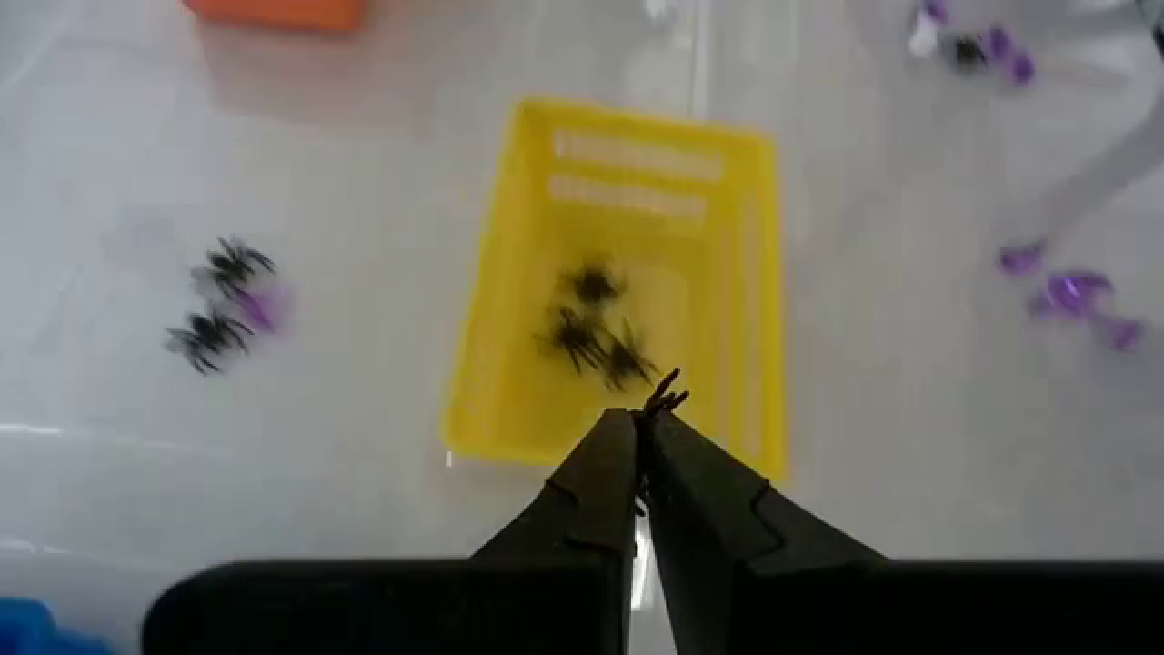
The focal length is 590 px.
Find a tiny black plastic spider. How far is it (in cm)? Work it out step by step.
Pixel: (575, 330)
Opposite edges: (558, 319), (603, 364)
Span in pixels = √((603 − 558)² + (364 − 319)²) = 64 px
Actual span ≈ 2.8 cm
Depth = focal length × actual span / span in pixels = 590 × 2.8 / 64 = 25.8 cm
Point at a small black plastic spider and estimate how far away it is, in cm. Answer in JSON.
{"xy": [624, 364], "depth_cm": 25.7}
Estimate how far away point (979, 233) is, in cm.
31.6
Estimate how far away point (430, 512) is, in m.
0.23
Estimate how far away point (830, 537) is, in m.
0.06
